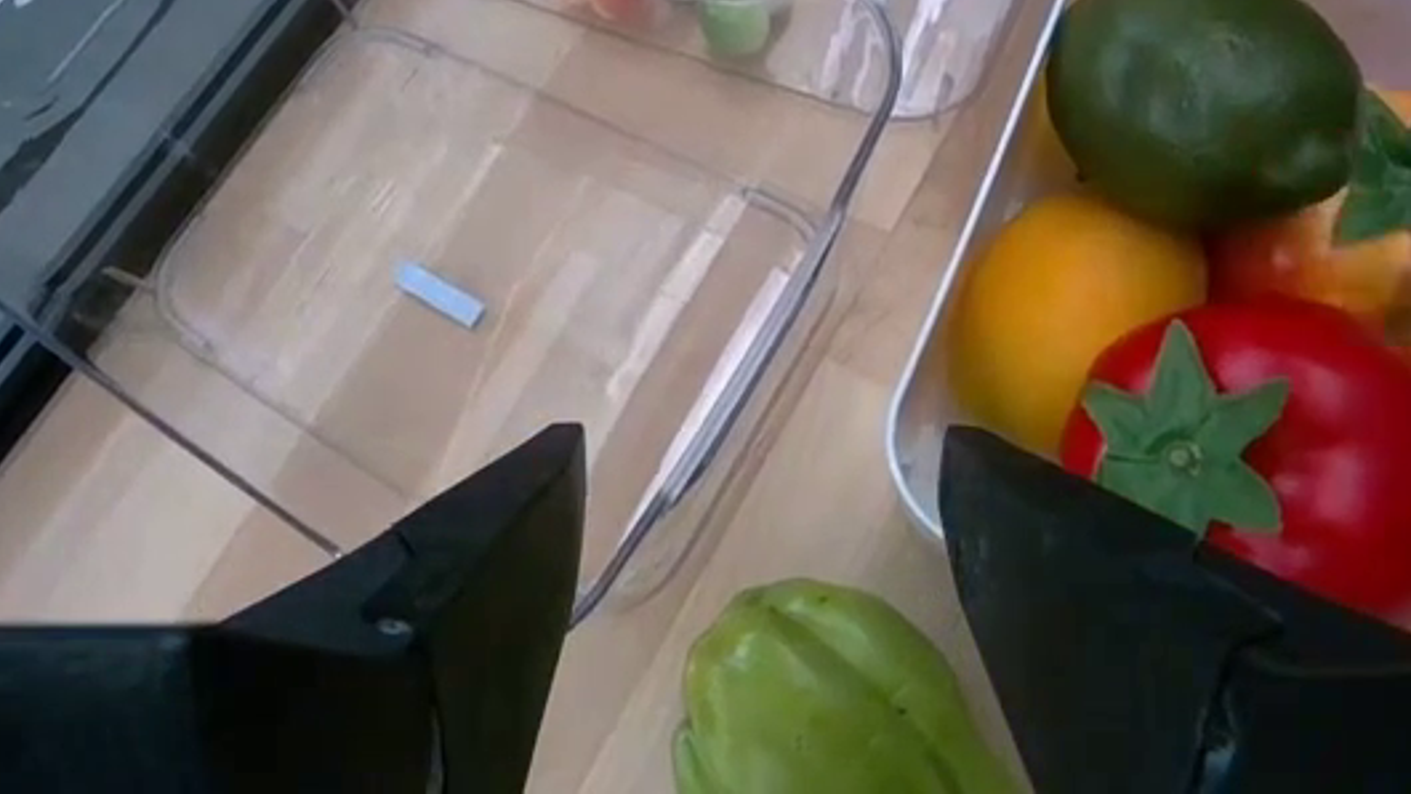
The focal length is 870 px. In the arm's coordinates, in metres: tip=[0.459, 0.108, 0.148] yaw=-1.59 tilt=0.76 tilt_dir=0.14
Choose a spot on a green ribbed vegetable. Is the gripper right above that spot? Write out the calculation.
Green ribbed vegetable: pixel (834, 694)
Spot straight below the gripper: (781, 579)
Offset right in the image ≈ 0.010 m
Offset up in the image ≈ -0.026 m
Image right, in the arm's axes = (cos(yaw), sin(yaw)) = (cos(-1.59), sin(-1.59)) = (-0.019, -1.000)
Image up, in the arm's axes = (-sin(yaw), cos(yaw)) = (1.000, -0.019)
Move = offset right × image right + offset up × image up = 0.010 × (-0.019, -1.000) + (-0.026) × (1.000, -0.019) = (-0.026, -0.010) m
New position = tip + move = (0.459, 0.108) + (-0.026, -0.010) = (0.433, 0.098) m
Length of the move = √((-0.026)² + (-0.010)²) = 0.028 m
Lined up (within 0.02 m)? 0.028 ≥ 0.02, so no
